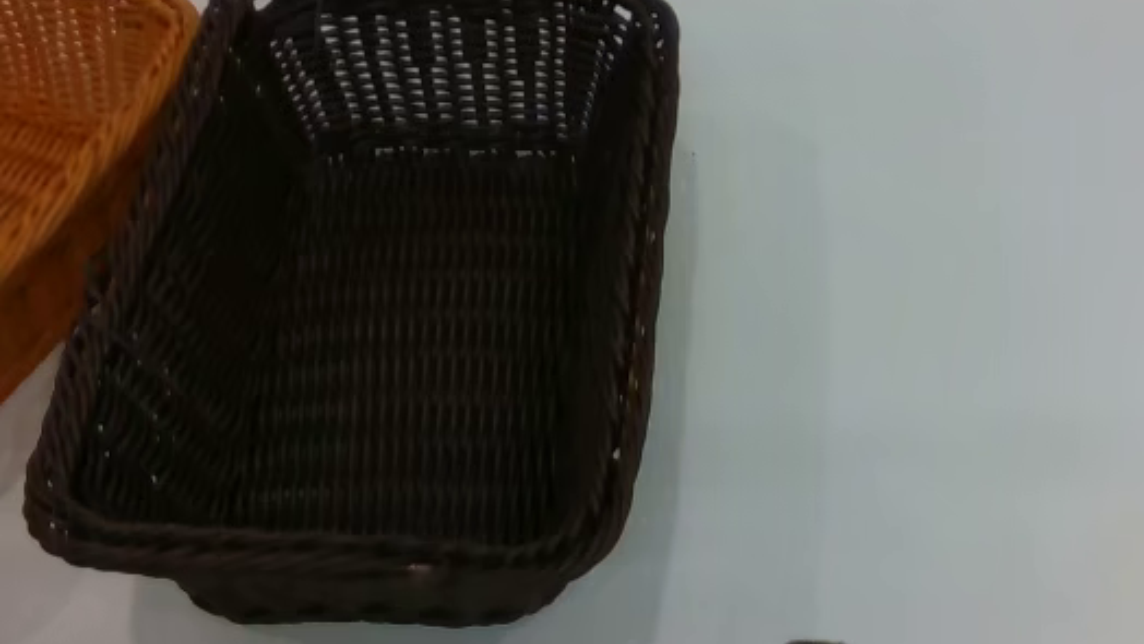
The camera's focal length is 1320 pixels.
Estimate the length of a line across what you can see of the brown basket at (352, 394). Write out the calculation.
True size: about 20.7 cm
Edge pixels: (115, 254), (654, 328)
Size in pixels = sqrt((654 - 115)^2 + (328 - 254)^2) = 544 px
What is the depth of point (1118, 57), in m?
0.679
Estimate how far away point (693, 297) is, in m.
0.599
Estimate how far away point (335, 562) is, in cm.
42.6
